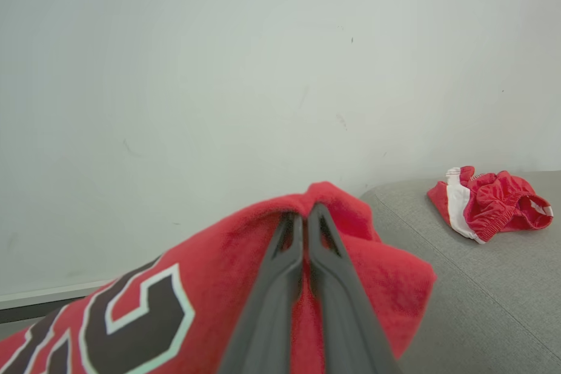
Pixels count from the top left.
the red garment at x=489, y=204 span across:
0.176m
